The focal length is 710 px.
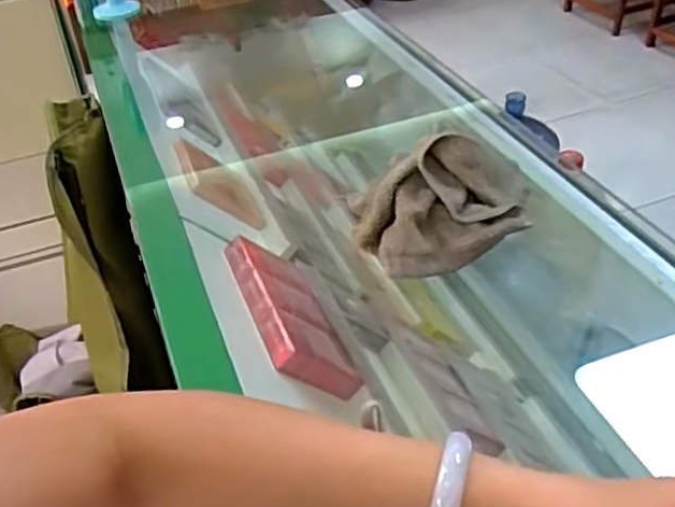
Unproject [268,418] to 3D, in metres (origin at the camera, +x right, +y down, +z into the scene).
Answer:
(-0.035, 0.081, 0.356)

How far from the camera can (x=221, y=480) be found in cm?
35.2

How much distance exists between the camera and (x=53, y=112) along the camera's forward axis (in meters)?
0.883

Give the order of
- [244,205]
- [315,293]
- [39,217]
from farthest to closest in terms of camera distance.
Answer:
[39,217] > [244,205] > [315,293]

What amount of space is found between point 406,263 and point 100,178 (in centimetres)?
50.4

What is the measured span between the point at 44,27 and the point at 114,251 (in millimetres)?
489

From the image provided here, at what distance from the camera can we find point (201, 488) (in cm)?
35.3

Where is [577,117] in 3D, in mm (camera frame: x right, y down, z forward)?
(918, -521, 2726)

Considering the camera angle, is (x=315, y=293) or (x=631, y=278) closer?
(x=315, y=293)

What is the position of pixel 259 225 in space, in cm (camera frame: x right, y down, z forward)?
(-8.9, -3.2, 80.2)

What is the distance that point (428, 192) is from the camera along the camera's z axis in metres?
0.551

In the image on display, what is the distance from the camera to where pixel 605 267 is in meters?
1.586

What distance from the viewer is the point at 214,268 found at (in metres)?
0.683

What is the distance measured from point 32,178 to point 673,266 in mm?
1101

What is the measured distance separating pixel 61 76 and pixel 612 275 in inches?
47.47

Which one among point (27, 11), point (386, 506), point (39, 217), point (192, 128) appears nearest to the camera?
point (386, 506)

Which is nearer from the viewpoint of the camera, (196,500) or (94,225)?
(196,500)

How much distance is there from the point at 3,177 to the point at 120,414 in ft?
3.478

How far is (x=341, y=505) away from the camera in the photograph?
34.6 cm

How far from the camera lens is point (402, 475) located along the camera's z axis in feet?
1.108

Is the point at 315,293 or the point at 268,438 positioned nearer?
the point at 268,438

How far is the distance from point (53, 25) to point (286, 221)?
0.622 meters

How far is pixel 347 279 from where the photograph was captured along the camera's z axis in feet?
2.740
